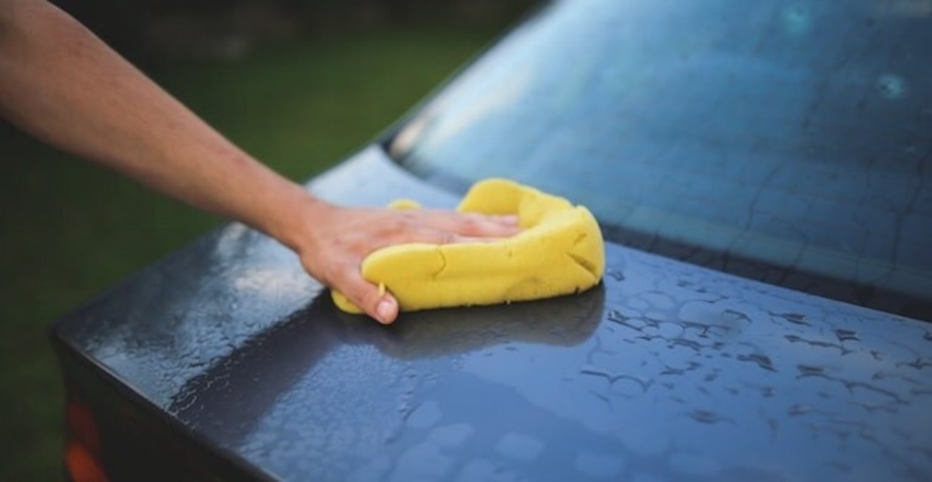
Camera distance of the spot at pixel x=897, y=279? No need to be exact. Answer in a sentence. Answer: In camera coordinates, the spot at pixel x=897, y=279 has a depth of 73 cm.
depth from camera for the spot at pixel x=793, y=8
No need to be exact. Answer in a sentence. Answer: From the lens, the spot at pixel x=793, y=8 is about 93 cm away.
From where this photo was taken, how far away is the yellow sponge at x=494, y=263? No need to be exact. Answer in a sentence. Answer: From the look of it, the yellow sponge at x=494, y=263 is 76 cm from the camera.
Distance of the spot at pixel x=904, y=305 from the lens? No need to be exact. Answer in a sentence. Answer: The distance from the camera to the spot at pixel x=904, y=305 comes out to 72 cm.
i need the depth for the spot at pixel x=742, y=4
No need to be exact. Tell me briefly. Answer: The spot at pixel x=742, y=4 sits 97 cm from the camera.
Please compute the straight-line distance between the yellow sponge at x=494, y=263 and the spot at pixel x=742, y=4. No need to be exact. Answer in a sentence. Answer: The distance from the yellow sponge at x=494, y=263 to the spot at pixel x=742, y=4 is 41 cm.
